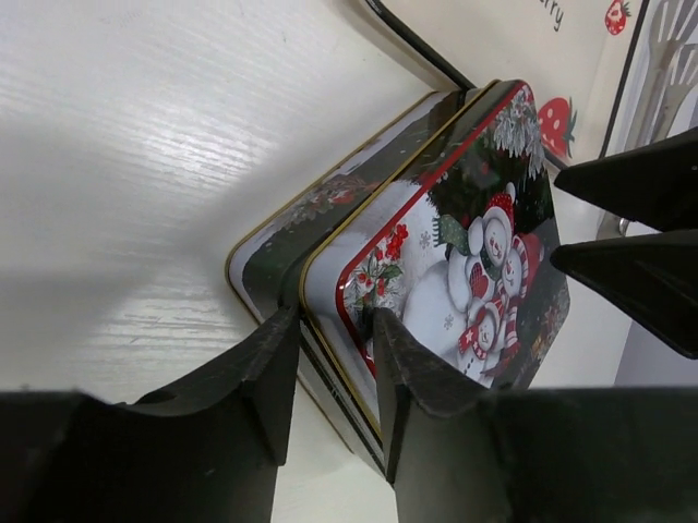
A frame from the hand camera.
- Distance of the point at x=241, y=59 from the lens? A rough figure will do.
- approximately 0.17 m
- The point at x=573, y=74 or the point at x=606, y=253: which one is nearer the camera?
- the point at x=606, y=253
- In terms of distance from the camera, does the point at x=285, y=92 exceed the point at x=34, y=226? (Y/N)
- Y
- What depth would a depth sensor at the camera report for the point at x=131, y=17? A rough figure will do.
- approximately 0.14 m
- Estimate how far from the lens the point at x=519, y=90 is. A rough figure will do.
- approximately 0.21 m
